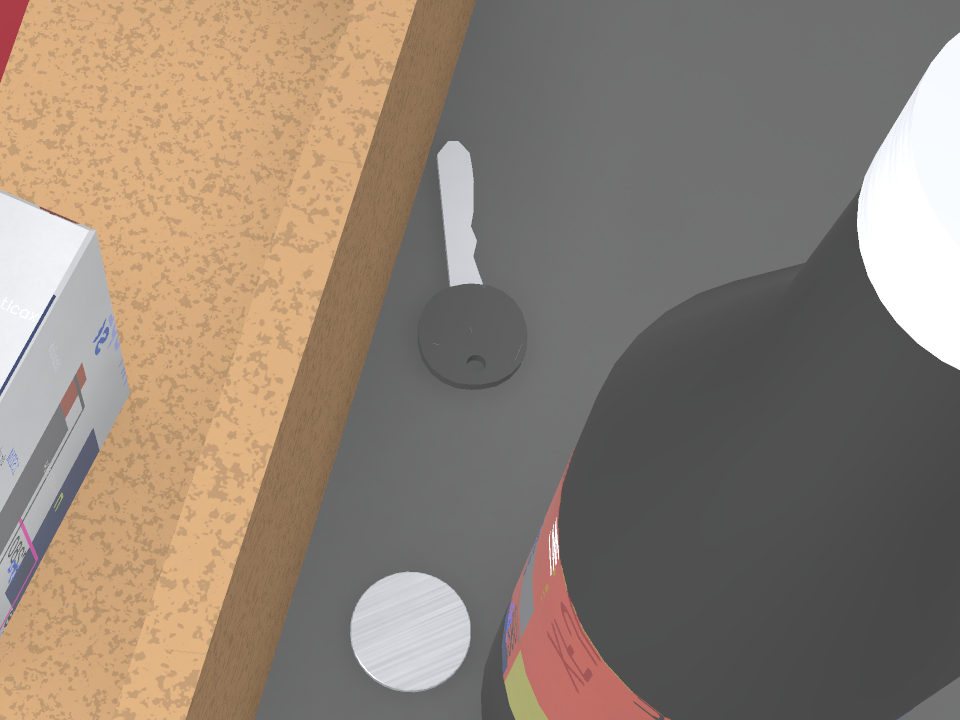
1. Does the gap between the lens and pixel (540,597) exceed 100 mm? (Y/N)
Y
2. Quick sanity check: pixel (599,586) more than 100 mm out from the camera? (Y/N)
Y
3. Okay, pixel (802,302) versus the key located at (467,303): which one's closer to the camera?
Pretty sure it's pixel (802,302).
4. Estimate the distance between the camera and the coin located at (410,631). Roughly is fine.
380 mm from the camera.
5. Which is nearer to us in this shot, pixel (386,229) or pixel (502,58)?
Pixel (386,229) sits closer.
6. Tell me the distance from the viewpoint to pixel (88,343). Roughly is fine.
About 345 mm from the camera.
